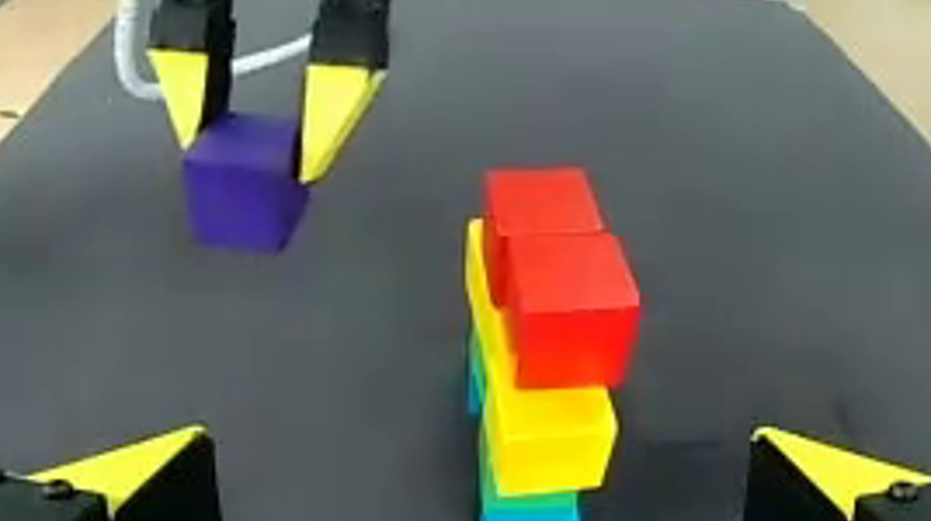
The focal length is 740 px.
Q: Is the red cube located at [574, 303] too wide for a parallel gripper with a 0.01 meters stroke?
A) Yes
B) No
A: A
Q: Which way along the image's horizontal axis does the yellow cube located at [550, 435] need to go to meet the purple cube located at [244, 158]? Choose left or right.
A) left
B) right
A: A
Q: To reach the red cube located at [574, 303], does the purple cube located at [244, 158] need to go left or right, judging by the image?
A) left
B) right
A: B
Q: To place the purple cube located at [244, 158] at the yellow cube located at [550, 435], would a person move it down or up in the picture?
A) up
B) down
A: B
